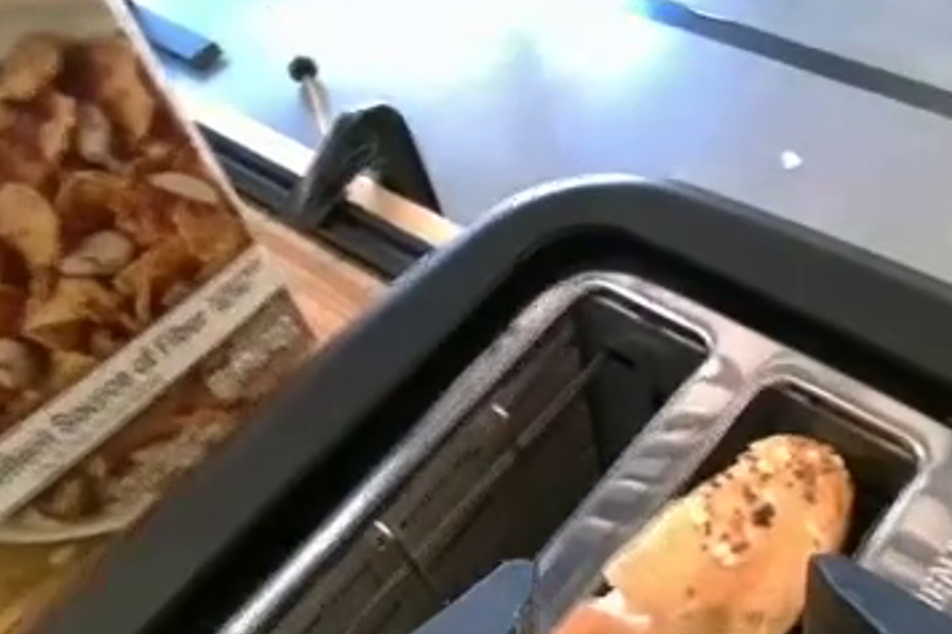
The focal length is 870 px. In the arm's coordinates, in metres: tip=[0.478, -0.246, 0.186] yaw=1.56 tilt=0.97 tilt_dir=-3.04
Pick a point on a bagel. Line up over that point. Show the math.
Bagel: pixel (672, 629)
Going straight down, the gripper lands at: (685, 627)
Offset right in the image ≈ -0.002 m
Offset up in the image ≈ 0.000 m
Image right, in the arm's axes = (cos(yaw), sin(yaw)) = (cos(1.56), sin(1.56)) = (0.011, 1.000)
Image up, in the arm's axes = (-sin(yaw), cos(yaw)) = (-1.000, 0.011)
Move = offset right · image right + offset up · image up = -0.002 · (0.011, 1.000) + 0.000 · (-1.000, 0.011) = (0.000, -0.002) m
Target = tip + move = (0.478, -0.246) + (0.000, -0.002) = (0.478, -0.248) m
Distance to move = √(0.000² + (-0.002)²) = 0.002 m
Already lined up (within 0.02 m)? 0.002 < 0.02, so yes
